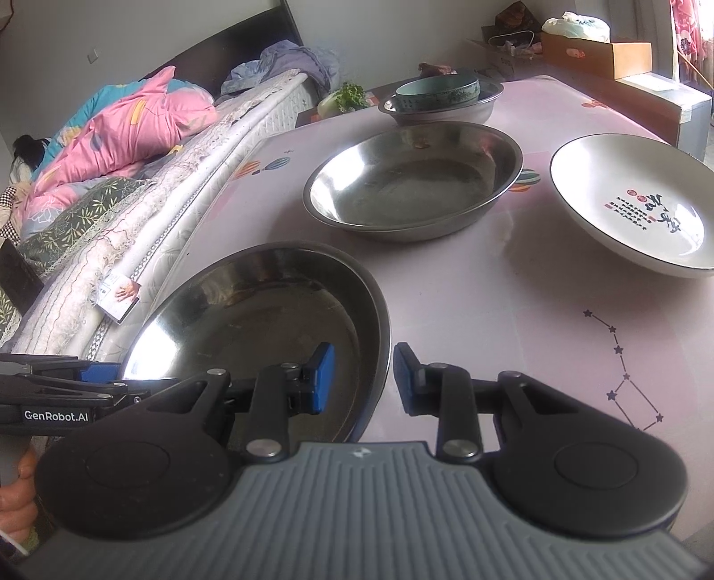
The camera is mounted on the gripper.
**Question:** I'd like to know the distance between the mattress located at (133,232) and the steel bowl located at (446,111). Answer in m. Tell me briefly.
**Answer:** Straight line: 0.45 m.

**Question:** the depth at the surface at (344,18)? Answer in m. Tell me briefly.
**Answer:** The depth is 1.48 m.

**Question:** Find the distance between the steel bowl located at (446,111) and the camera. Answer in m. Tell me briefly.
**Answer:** Somewhere near 0.34 m.

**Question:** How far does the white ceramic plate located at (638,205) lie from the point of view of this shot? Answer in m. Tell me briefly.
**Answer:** The depth is 0.20 m.

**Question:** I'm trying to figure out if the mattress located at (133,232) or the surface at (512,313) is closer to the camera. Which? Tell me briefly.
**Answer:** The surface at (512,313) sits closer.

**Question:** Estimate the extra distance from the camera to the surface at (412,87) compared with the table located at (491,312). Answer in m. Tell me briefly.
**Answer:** The surface at (412,87) is 0.24 m farther back.

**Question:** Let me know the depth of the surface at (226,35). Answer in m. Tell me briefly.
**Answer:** 1.48 m, roughly.

